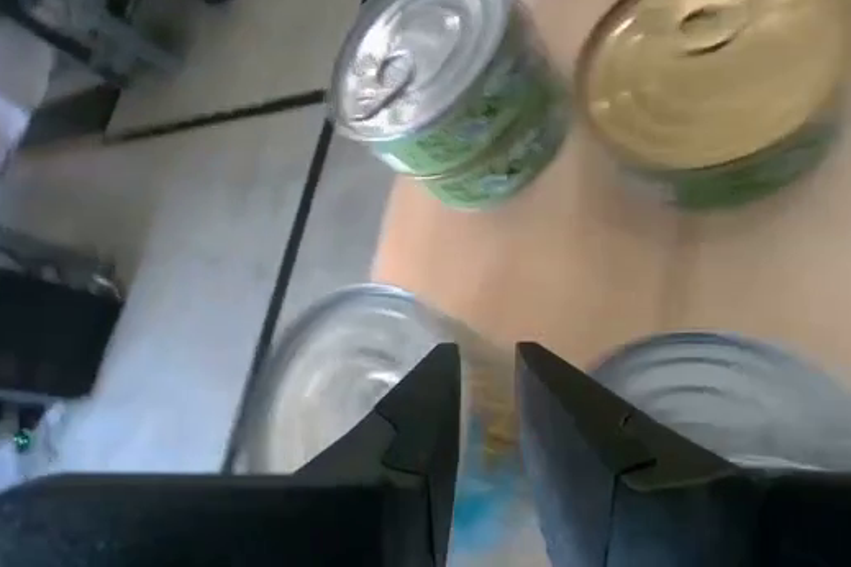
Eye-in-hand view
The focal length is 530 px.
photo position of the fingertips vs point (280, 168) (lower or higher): lower
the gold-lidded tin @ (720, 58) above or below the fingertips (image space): above
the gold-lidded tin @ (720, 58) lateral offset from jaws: right 7.7 centimetres
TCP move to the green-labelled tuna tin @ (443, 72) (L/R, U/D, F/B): left 1.1 centimetres, up 5.9 centimetres and forward 10.4 centimetres
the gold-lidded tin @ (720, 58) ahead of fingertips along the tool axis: 8.4 centimetres
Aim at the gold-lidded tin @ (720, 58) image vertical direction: up
